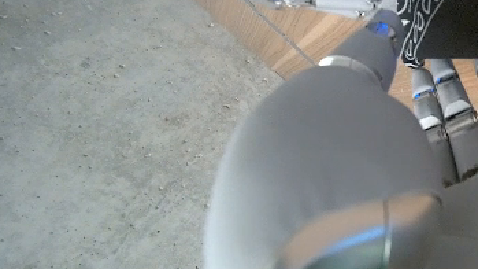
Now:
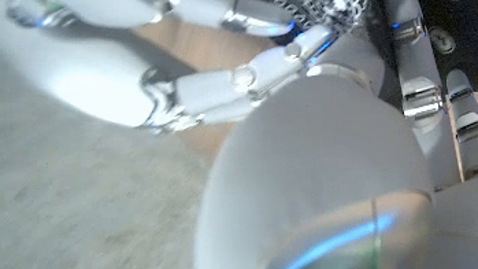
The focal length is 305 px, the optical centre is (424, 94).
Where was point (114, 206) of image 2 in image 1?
[170, 88]
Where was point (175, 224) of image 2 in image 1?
[226, 115]
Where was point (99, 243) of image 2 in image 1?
[158, 121]
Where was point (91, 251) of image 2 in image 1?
[151, 127]
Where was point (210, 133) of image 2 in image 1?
[258, 29]
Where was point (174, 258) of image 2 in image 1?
[225, 147]
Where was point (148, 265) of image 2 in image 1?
[202, 149]
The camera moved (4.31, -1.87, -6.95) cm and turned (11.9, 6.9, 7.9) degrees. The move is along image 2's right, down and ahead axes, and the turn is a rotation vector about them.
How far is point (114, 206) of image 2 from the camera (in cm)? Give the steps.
Same point in image 1: (170, 88)
Lens distortion: small, but non-square pixels can throw off triangulation
Depth ≈ 56.6 cm
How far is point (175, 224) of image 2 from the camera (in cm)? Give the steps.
Same point in image 1: (226, 115)
Lens distortion: small, but non-square pixels can throw off triangulation
Depth ≈ 61.0 cm
